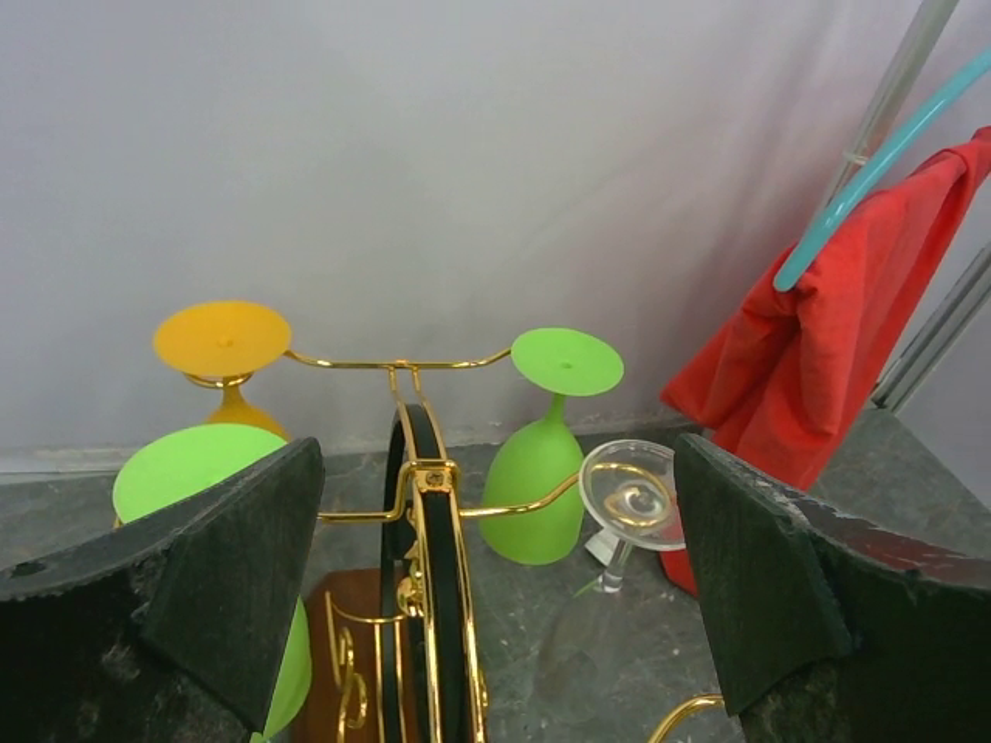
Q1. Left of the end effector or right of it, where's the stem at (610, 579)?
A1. right

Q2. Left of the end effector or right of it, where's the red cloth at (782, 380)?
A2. right

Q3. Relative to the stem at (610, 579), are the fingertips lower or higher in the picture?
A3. higher

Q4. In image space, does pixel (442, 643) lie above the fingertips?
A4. no

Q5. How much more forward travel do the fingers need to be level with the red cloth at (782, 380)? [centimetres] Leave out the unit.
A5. 17.6

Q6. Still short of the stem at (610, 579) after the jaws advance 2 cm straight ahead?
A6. yes

